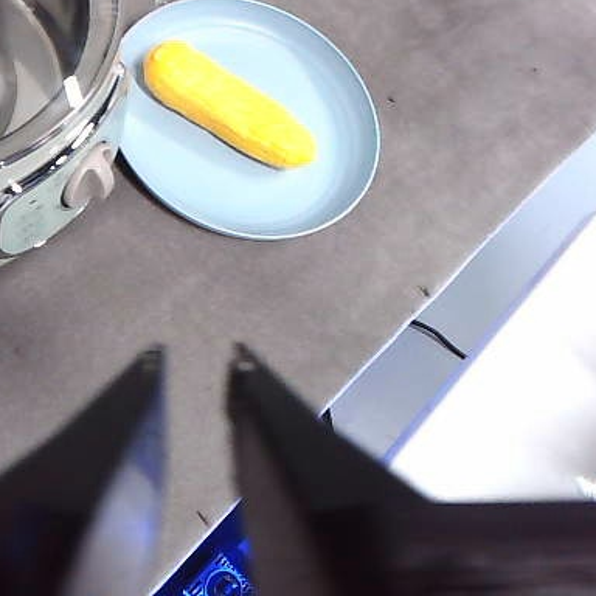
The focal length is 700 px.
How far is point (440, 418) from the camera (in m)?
0.54
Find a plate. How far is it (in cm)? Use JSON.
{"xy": [219, 188], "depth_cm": 47.8}
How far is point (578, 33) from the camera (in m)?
0.65
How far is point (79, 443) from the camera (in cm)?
9.2
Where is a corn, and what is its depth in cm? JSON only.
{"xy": [183, 79], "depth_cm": 47.6}
